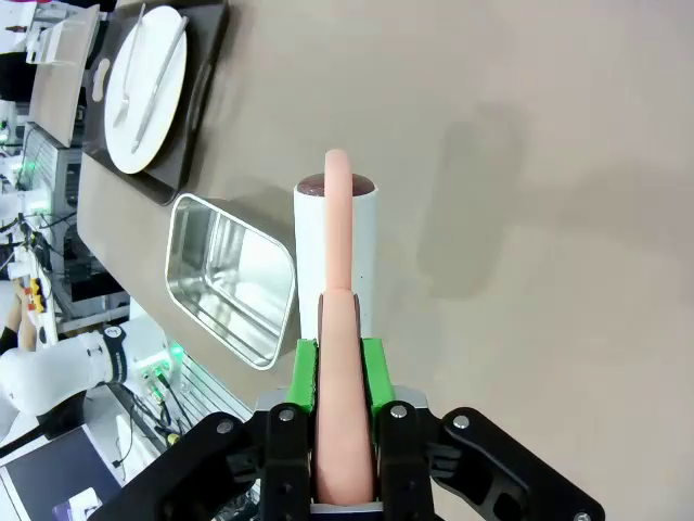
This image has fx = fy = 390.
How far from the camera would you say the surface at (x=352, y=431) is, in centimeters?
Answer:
Its depth is about 10.5 cm.
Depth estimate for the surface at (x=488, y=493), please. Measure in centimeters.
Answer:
Roughly 8.7 cm from the viewpoint.
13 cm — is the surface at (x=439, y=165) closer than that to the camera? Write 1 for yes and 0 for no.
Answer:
0
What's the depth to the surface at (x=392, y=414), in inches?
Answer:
4.1 in, roughly.
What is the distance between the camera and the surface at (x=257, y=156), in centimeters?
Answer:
The surface at (x=257, y=156) sits about 39.3 cm away.
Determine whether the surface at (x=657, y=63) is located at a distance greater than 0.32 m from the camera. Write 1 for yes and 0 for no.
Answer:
0
